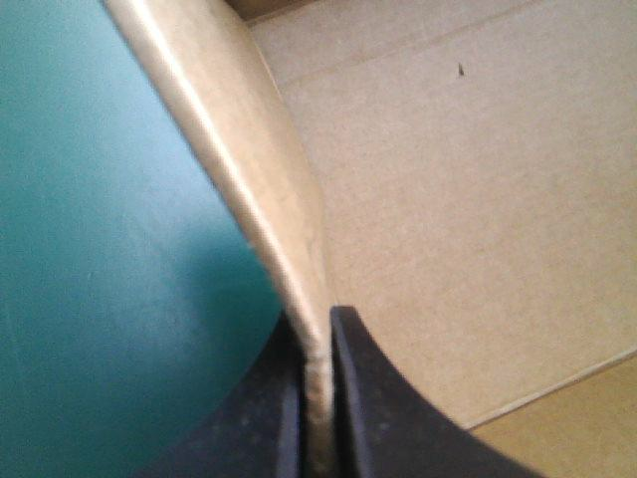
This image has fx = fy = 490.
depth reading for point [372, 362]: 8.9 centimetres
lens-to-point [142, 155] distance: 28.0 centimetres
point [67, 245] distance to camera: 26.0 centimetres
closer to camera (point [81, 105] vs point [123, 445]): point [123, 445]
spatial distance point [81, 105] to point [85, 440]: 17.7 centimetres
